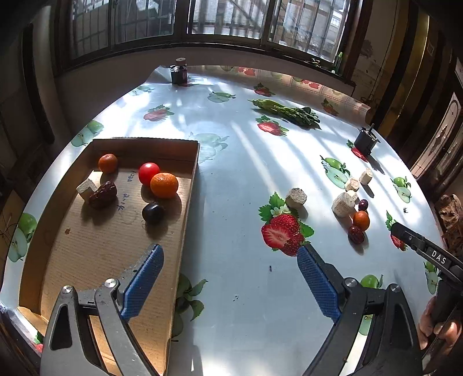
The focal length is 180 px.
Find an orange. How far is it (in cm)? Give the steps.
Pixel: (164, 183)
Endpoints: (164, 172), (164, 198)
Apparent span = 198 - 172 = 26 px
Actual span: about 3.1 cm
Distance from the camera = focal length * actual span / apparent span = 180 * 3.1 / 26 = 21.5 cm
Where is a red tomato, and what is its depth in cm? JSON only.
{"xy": [150, 169], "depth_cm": 21.2}
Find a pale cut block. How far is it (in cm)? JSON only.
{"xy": [343, 205], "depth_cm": 22.3}
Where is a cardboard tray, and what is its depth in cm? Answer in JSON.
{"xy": [98, 240], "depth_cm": 16.5}
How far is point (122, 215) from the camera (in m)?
0.19
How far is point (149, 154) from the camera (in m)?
0.25
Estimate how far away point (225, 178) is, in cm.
25.5
